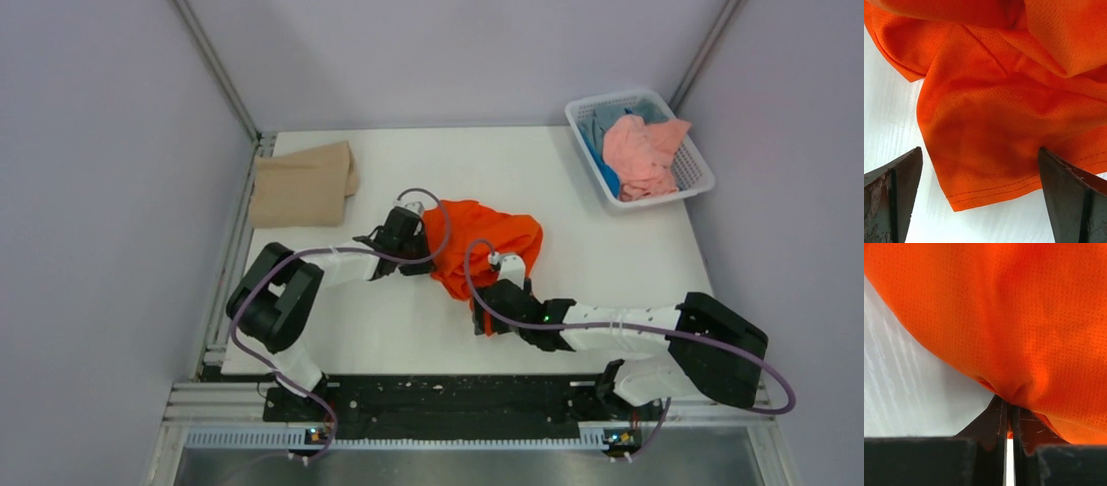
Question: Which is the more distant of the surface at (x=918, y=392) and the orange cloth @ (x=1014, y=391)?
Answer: surface at (x=918, y=392)

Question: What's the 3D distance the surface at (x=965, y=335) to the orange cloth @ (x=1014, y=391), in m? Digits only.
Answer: 0.035

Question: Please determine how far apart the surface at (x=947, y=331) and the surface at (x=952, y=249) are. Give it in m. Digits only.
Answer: 0.034

